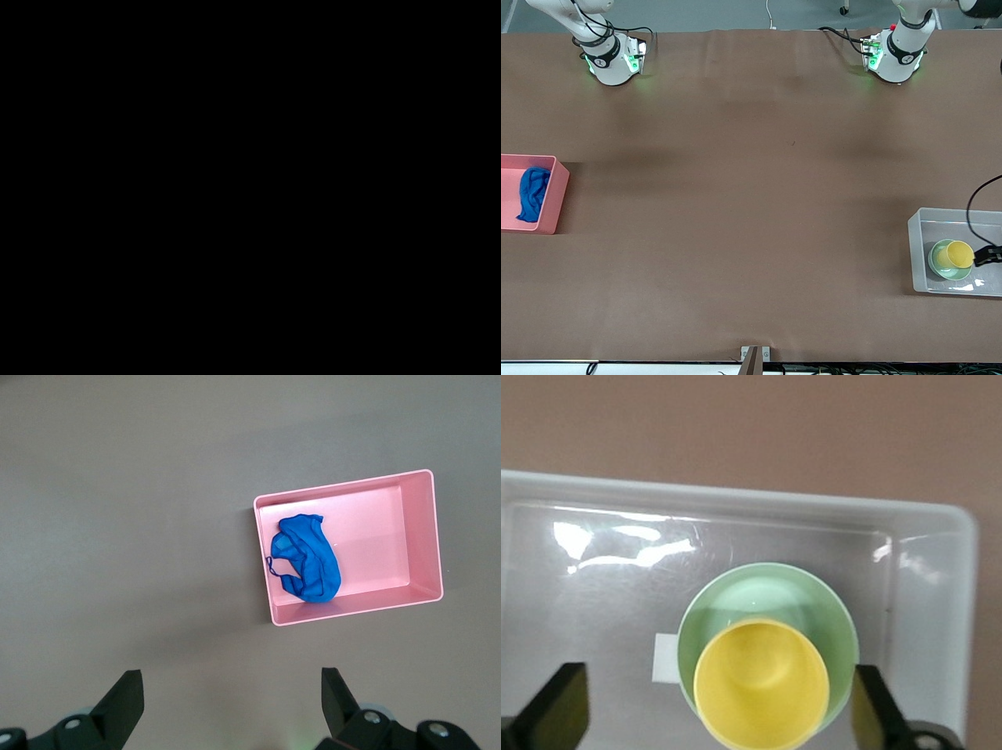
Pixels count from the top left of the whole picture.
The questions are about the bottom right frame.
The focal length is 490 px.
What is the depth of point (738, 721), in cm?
29.8
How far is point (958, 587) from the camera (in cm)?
27.6
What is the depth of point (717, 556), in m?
0.36
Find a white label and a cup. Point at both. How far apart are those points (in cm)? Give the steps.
White label: at (664, 660), depth ≈ 36.1 cm
Cup: at (761, 688), depth ≈ 34.4 cm
Offset across the image ≈ 7.3 cm
Depth offset = 36.1 − 34.4 = 1.7 cm
Total distance = √(offset across the image² + depth offset²) = √(7.3² + 1.7²) = 7.5 cm
